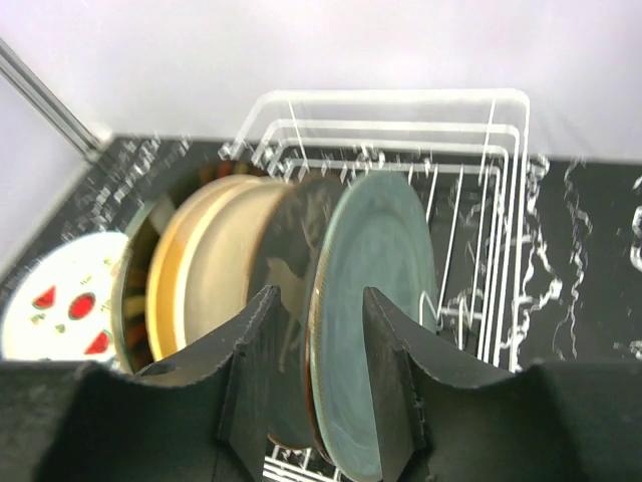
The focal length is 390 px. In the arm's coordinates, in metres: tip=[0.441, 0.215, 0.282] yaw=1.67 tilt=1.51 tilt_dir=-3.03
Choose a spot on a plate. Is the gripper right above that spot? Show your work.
Plate: at (377, 245)
Going straight down, the gripper lands at: (391, 436)
Gap right in the image ≈ 0.017 m (measured in the arm's xy plane; from this camera angle, the point appears left of the landing spot)
Gap up in the image ≈ 0.091 m
Image right, in the arm's axes = (cos(yaw), sin(yaw)) = (cos(1.67), sin(1.67)) = (-0.099, 0.995)
Image up, in the arm's axes = (-sin(yaw), cos(yaw)) = (-0.995, -0.099)
Move = gap right * image right + gap up * image up = 0.017 * (-0.099, 0.995) + 0.091 * (-0.995, -0.099) = (-0.092, 0.008) m
Goal = tip + move = (0.441, 0.215) + (-0.092, 0.008) = (0.349, 0.223) m
Length of the move = sqrt((-0.092)^2 + 0.008^2) = 0.092 m
Lined up (within 0.02 m)? 0.092 >= 0.02, so no
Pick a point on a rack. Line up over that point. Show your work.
Rack: at (457, 143)
Going straight down, the gripper lands at: (391, 436)
Gap right in the image ≈ 0.124 m
Gap up in the image ≈ 0.327 m
Image right, in the arm's axes = (cos(yaw), sin(yaw)) = (cos(1.67), sin(1.67)) = (-0.099, 0.995)
Image up, in the arm's axes = (-sin(yaw), cos(yaw)) = (-0.995, -0.099)
Move = gap right * image right + gap up * image up = 0.124 * (-0.099, 0.995) + 0.327 * (-0.995, -0.099) = (-0.338, 0.091) m
Goal = tip + move = (0.441, 0.215) + (-0.338, 0.091) = (0.103, 0.306) m
Length of the move = sqrt((-0.338)^2 + 0.091^2) = 0.350 m
Lined up to begin with (within 0.02 m)? 0.350 >= 0.02, so no
